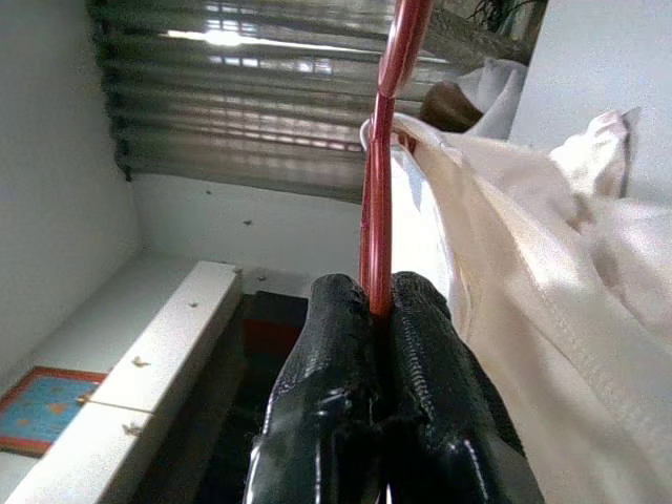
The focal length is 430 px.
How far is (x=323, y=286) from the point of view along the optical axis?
85mm

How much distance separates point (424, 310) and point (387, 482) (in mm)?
28

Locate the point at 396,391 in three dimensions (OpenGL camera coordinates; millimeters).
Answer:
(10, -21, -64)

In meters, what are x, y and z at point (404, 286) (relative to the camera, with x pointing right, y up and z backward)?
(0.014, -0.007, -0.083)

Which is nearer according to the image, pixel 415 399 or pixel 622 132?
pixel 415 399

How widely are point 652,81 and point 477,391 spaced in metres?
0.32

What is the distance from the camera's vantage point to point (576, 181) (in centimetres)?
32.5

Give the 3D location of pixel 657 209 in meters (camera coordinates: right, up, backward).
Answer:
(0.182, 0.024, -0.234)

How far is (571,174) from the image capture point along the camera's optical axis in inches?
13.04

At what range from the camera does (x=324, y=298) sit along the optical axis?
80mm

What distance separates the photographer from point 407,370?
2.51 inches

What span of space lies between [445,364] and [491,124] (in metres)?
1.03

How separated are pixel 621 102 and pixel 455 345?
0.33 meters

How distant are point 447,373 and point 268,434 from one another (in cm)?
2.7

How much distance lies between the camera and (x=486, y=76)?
3.334 feet

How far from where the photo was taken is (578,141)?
0.33 metres

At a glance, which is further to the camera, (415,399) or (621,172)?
(621,172)

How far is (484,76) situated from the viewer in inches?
40.39

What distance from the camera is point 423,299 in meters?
0.08

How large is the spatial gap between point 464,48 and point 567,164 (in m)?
0.81
